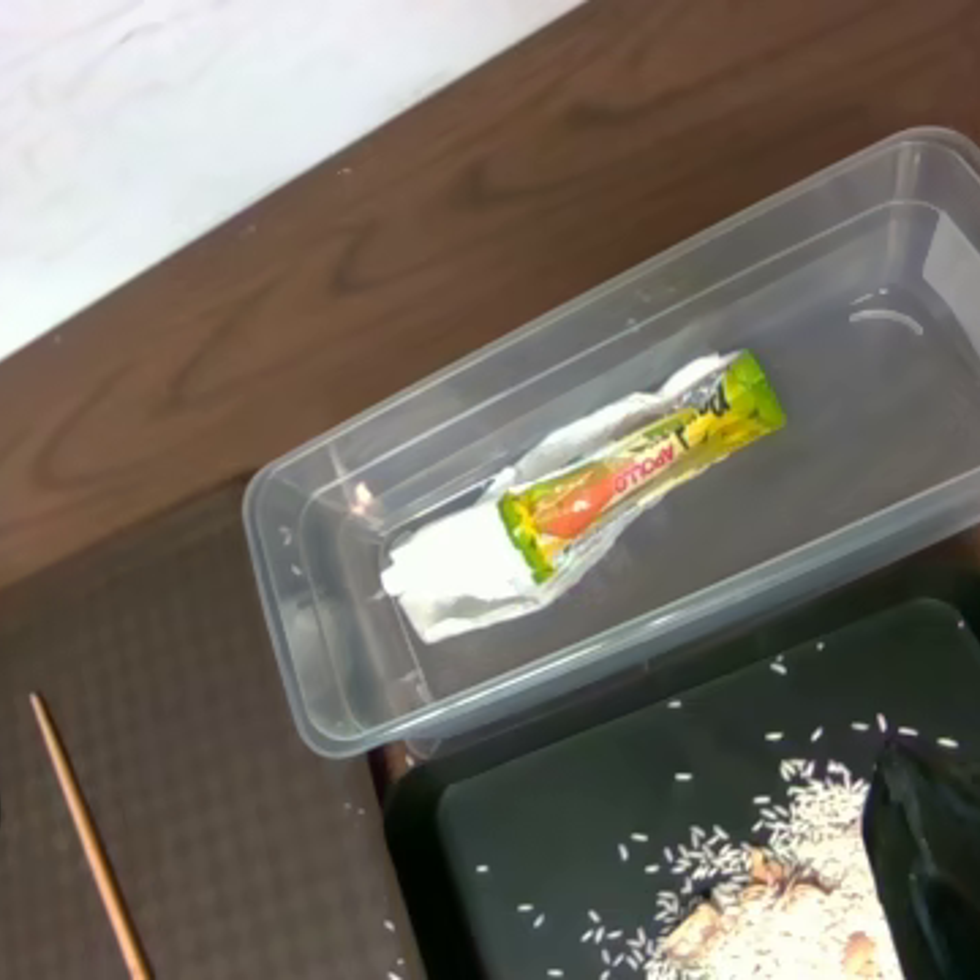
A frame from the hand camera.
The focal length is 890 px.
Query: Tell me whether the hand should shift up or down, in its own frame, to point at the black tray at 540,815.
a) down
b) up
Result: a)
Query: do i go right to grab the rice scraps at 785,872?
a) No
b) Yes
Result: b)
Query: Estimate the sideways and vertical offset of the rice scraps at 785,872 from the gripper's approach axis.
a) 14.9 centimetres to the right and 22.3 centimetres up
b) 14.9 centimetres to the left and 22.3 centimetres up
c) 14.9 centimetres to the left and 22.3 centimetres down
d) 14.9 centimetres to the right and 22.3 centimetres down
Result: d)
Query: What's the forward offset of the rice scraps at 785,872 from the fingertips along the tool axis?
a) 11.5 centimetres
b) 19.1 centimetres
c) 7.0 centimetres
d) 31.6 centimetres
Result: b)
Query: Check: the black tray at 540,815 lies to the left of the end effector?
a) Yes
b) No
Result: b)
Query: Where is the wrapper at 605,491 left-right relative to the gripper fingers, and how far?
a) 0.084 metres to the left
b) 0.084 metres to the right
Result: b)
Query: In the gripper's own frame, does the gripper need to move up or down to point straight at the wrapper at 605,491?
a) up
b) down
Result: b)
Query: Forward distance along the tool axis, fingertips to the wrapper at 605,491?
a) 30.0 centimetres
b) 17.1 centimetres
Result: a)
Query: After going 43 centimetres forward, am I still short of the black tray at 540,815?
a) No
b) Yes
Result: a)
